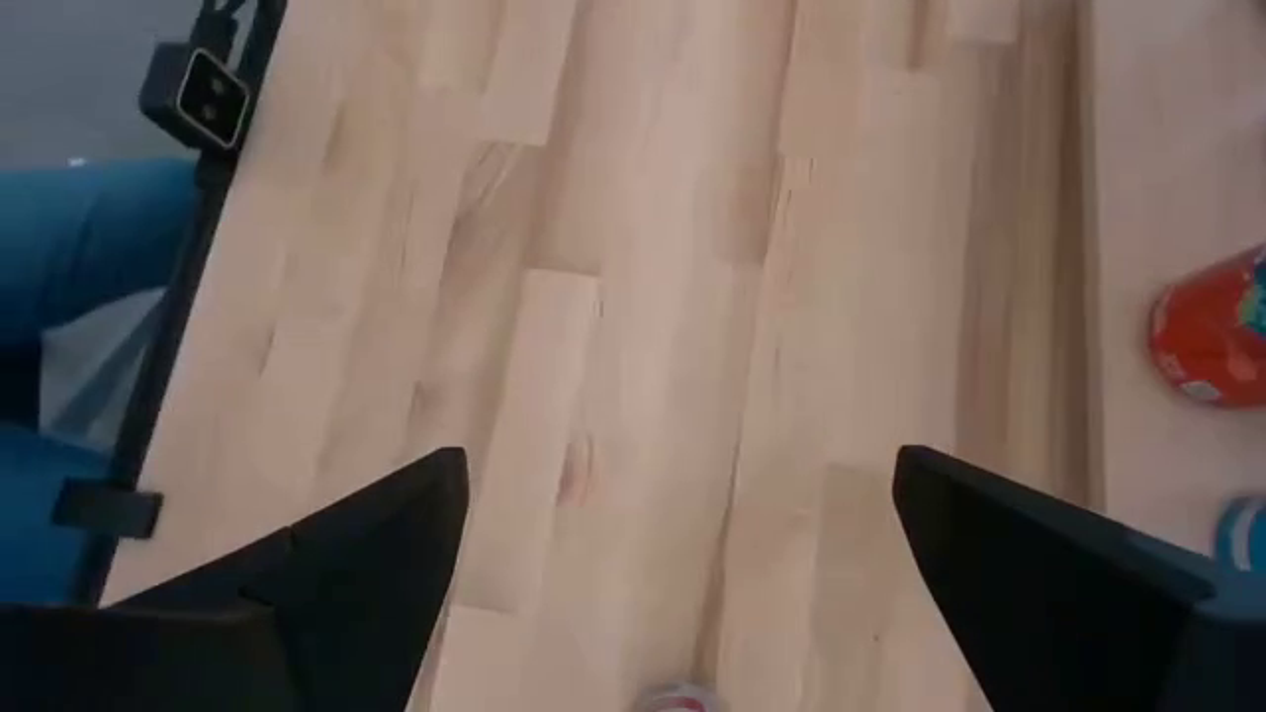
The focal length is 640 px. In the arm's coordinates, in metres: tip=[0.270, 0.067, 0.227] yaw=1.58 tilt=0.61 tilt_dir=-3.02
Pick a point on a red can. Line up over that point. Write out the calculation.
Red can: at (1209, 325)
Spot straight below the gripper: (685, 505)
Error right in the picture ≈ 0.217 m
Error up in the picture ≈ 0.070 m
Picture right, in the arm's axes = (cos(yaw), sin(yaw)) = (cos(1.58), sin(1.58)) = (-0.009, 1.000)
Picture up, in the arm's axes = (-sin(yaw), cos(yaw)) = (-1.000, -0.009)
Move = error right × picture right + error up × picture up = 0.217 × (-0.009, 1.000) + 0.070 × (-1.000, -0.009) = (-0.072, 0.216) m
New position = tip + move = (0.270, 0.067) + (-0.072, 0.216) = (0.198, 0.283) m
Length of the move = √((-0.072)² + 0.216²) = 0.228 m
Lined up before the move (within 0.02 m)? 0.228 ≥ 0.02, so no
